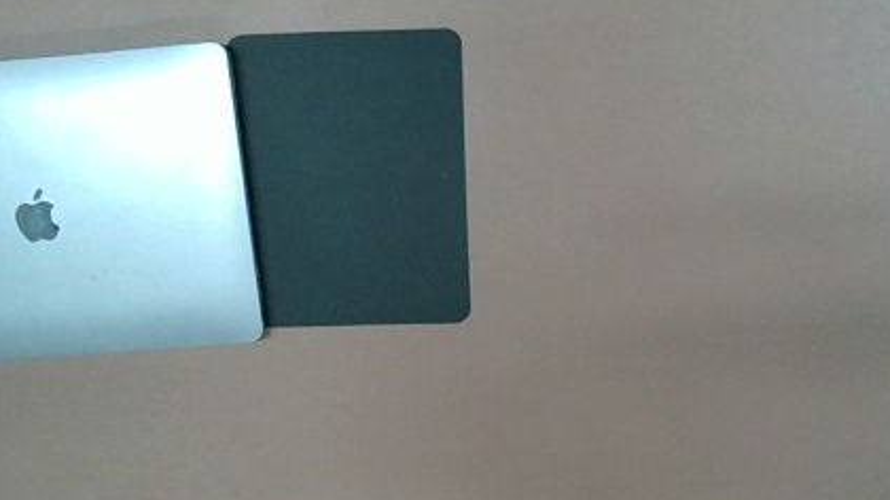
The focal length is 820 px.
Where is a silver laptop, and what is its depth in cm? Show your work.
Position in the image: (37, 208)
Opposite edges: (25, 59), (52, 354)
Size in pixels = √((52 − 25)² + (354 − 59)²) = 296 px
Physical size ≈ 20.9 cm
Depth = focal length × physical size / size in pixels = 820 × 20.9 / 296 = 57.9 cm
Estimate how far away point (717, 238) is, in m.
0.588
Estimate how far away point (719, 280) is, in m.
0.592
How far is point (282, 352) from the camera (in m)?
0.600
